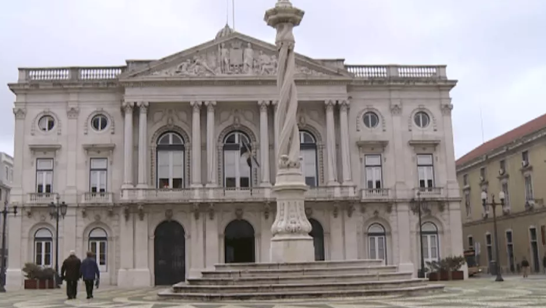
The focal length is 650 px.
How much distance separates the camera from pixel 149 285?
37398 millimetres

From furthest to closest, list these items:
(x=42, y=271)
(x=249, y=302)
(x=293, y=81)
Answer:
(x=42, y=271) > (x=293, y=81) > (x=249, y=302)

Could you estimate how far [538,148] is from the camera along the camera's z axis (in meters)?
46.3

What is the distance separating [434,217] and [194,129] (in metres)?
15.8

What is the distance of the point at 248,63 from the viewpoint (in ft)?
131

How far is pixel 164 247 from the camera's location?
38.7 m

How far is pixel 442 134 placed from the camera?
4185 centimetres

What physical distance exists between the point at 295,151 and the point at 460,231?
22.0 m

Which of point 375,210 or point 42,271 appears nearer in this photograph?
point 42,271

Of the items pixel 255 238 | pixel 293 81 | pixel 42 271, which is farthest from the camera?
pixel 255 238

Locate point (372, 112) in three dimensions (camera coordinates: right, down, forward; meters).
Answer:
(6.34, -2.65, 41.76)

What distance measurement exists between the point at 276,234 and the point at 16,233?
2250 cm

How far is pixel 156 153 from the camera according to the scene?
131ft

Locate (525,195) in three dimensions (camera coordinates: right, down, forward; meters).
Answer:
(18.36, 2.98, 48.36)

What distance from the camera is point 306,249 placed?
2159 centimetres

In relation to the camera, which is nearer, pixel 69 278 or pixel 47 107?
pixel 69 278

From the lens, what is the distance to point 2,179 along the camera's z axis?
72037 millimetres

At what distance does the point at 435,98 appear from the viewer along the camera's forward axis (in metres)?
42.2

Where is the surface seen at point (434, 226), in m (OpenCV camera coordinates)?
(10.01, 4.48, 40.98)

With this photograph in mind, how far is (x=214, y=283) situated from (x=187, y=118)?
22.1 metres

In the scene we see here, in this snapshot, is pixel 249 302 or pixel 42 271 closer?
pixel 249 302

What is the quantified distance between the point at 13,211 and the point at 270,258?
19.7m

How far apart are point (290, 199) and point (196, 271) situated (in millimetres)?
17057
